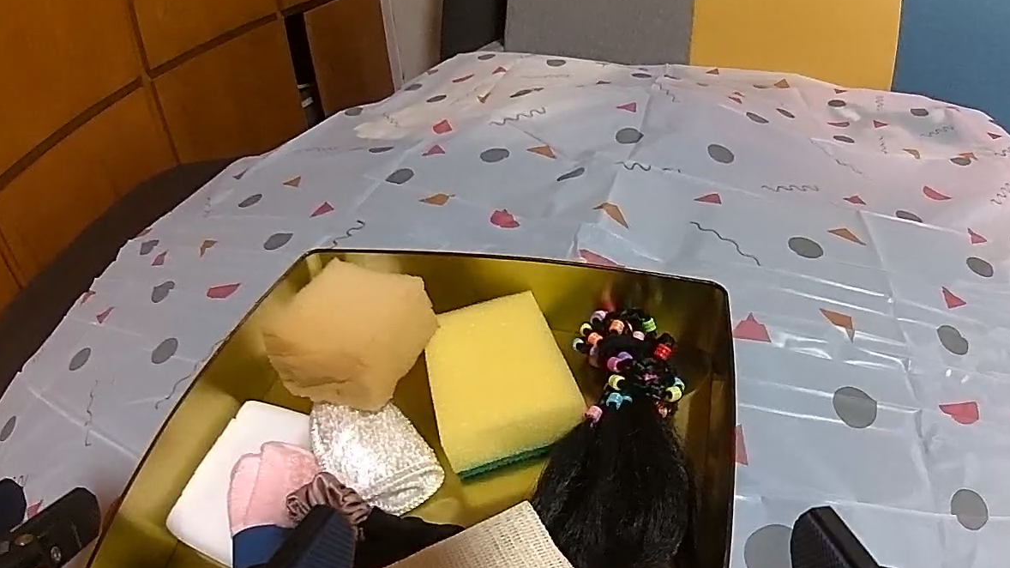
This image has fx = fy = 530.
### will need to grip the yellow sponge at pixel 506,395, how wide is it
68 mm

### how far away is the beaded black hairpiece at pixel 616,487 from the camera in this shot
211 mm

